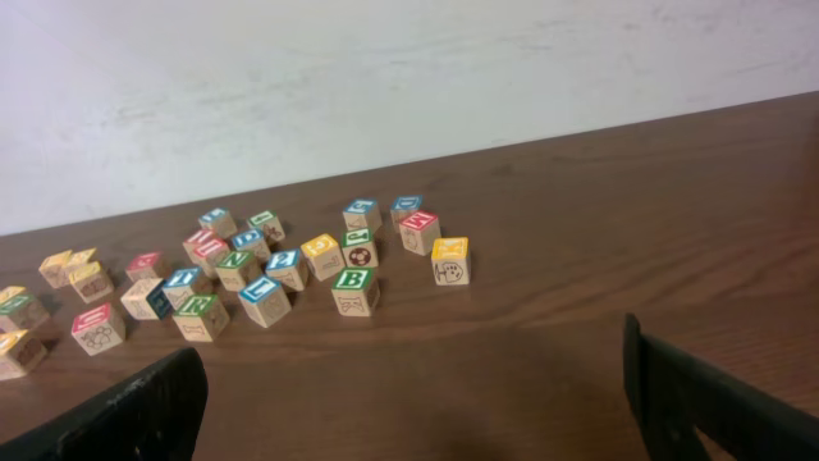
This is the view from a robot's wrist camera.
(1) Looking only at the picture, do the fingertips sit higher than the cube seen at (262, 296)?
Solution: No.
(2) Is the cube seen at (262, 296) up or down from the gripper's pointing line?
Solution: For pointing at the cube seen at (262, 296), the required vertical shift in gripper coordinates is down.
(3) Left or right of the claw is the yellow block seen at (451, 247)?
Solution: Pretty sure it's right.
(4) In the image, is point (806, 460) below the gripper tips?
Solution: Yes.
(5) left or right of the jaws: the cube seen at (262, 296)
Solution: The answer is left.
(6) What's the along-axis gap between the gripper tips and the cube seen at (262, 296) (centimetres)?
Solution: Around 23.0 centimetres forward.
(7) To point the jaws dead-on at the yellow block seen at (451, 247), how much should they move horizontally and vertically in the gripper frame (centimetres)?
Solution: In the gripper frame, pointing the fingers straight at the yellow block seen at (451, 247) calls for a shift of 3.8 centimetres right and 9.7 centimetres down.
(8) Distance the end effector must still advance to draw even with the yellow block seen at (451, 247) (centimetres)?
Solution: The yellow block seen at (451, 247) is 25.6 centimetres ahead.
